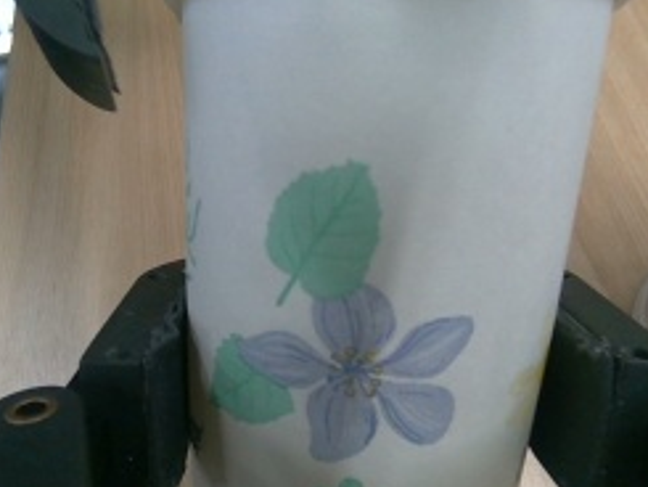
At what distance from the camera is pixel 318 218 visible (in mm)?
61

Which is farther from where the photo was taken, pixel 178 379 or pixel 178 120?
pixel 178 120

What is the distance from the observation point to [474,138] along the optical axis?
0.059m

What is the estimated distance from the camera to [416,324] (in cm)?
6.2

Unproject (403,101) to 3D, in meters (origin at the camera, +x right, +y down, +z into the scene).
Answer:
(0.008, -0.014, 0.057)

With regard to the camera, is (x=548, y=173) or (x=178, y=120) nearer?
(x=548, y=173)

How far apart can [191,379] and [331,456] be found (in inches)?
0.90

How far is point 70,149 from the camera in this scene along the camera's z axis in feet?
0.826

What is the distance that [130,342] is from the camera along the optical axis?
2.76 inches

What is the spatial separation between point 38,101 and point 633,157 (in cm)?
26.7

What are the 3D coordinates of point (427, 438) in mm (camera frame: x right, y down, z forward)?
(12, 22, 66)

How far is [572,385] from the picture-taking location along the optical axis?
75mm

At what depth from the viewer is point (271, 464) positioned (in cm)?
6.9

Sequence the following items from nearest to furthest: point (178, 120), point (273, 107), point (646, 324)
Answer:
1. point (273, 107)
2. point (646, 324)
3. point (178, 120)

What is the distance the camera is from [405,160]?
5.8cm

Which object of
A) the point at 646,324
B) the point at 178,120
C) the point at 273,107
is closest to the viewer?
the point at 273,107

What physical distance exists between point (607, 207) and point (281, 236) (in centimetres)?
20.8

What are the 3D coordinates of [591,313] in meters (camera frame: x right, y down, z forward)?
(0.036, 0.010, 0.079)

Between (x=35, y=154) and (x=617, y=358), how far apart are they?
25.0cm

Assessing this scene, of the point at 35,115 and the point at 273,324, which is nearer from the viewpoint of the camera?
the point at 273,324

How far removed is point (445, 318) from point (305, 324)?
0.050 feet

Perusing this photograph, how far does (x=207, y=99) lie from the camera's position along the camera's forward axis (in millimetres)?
66

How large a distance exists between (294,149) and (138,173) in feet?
0.656
